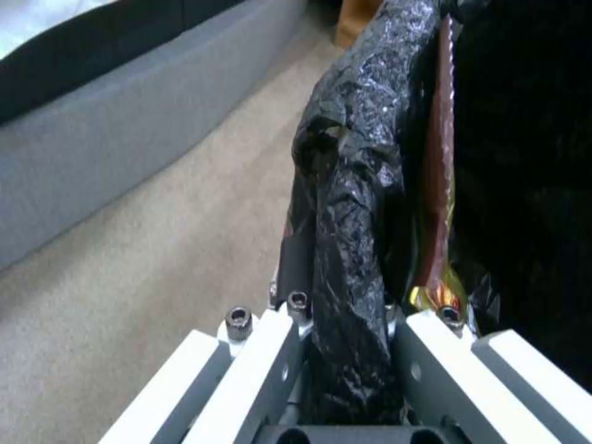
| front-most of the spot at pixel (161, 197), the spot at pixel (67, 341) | the spot at pixel (67, 341) |
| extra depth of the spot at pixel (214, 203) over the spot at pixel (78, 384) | 22.1 centimetres |
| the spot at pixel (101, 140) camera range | 50.1 centimetres |
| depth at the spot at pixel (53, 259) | 50.1 centimetres |
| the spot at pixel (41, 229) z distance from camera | 48.5 centimetres |
